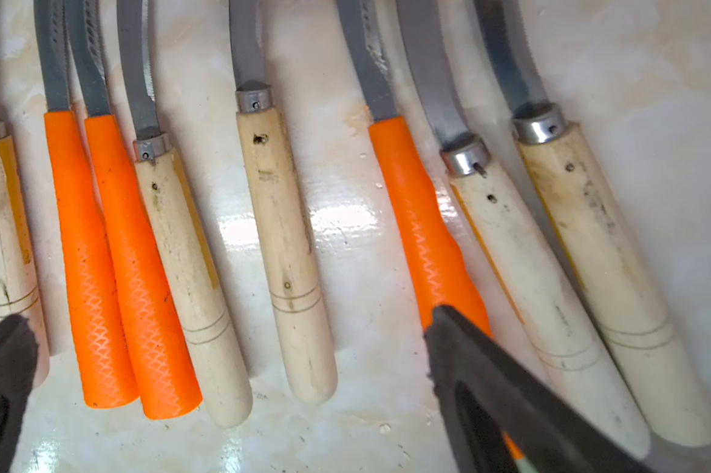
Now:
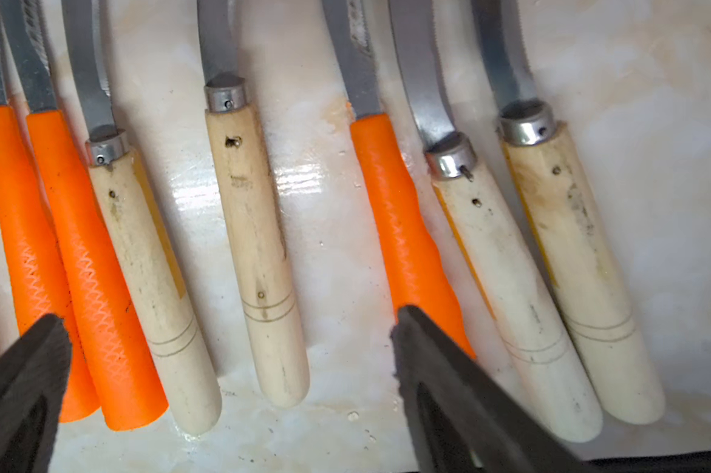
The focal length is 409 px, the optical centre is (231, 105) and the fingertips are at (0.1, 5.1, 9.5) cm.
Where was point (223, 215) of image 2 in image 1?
[253, 209]
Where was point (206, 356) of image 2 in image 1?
[238, 350]
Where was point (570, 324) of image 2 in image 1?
[602, 330]
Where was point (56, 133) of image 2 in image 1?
[108, 134]
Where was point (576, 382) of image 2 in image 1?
[614, 393]
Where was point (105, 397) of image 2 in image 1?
[143, 385]
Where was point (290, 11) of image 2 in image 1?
[311, 25]
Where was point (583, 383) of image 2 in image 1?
[622, 395]
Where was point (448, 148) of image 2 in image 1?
[461, 146]
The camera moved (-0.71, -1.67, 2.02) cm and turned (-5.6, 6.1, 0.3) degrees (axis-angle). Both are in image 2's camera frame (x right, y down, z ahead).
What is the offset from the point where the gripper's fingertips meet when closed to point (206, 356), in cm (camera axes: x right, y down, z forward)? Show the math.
Match in image 1: (238, 350)
Lens distortion: small
Corrected for the turn = (238, 350) rotated by (5.6, -6.1, -0.3) degrees = (196, 299)
Disparity in y = 299 - 356 = -57 px
Pixels from centre = 299 - 105 = 194 px
Depth = (focal length * move down - pixels from centre * move ahead) / disparity = (409 * (-1.67) - 194 * 2.02) / (-57) = (-683.03 - 391.88) / (-57) = -1074.91 / (-57) = 18.9 cm
Right of the camera: about -1.2 cm
Down from the camera: about 10.9 cm
From the fingertips = (right, down, depth) - fingertips = (-1.2, 10.9, 18.9) - (0.1, 5.1, 9.5) = (-1.3, 5.8, 9.4) cm
Between the fingers? no
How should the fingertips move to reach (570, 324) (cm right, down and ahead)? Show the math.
Match in image 1: (602, 330)
Lens distortion: small
Corrected for the turn = (602, 330) rotated by (5.6, -6.1, -0.3) degrees = (517, 263)
Disparity in y = 263 - 324 = -61 px
Pixels from centre = 263 - 105 = 158 px
Depth = (focal length * move down - pixels from centre * move ahead) / disparity = (409 * (-1.67) - 158 * 2.02) / (-61) = (-683.03 - 319.16) / (-61) = -1002.19 / (-61) = 16.4 cm
Right of the camera: about 13.6 cm
Down from the camera: about 8.2 cm
From the fingertips = (right, down, depth) - fingertips = (13.6, 8.2, 16.4) - (0.1, 5.1, 9.5) = (13.5, 3.1, 6.9) cm
Between the fingers? no
